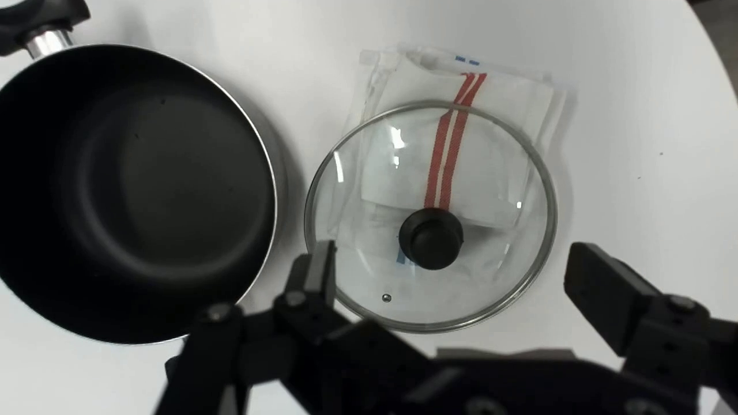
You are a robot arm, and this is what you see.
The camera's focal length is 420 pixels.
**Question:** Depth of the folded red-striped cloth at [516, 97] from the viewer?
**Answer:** Roughly 41.2 centimetres from the viewpoint.

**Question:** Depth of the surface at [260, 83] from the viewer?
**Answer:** Roughly 42.9 centimetres from the viewpoint.

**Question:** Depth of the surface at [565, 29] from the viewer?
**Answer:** Roughly 42.4 centimetres from the viewpoint.

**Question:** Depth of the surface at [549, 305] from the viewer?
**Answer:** Roughly 47.6 centimetres from the viewpoint.

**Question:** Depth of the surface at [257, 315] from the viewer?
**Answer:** Roughly 11.5 centimetres from the viewpoint.

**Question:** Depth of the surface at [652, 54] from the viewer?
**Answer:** Roughly 42.7 centimetres from the viewpoint.

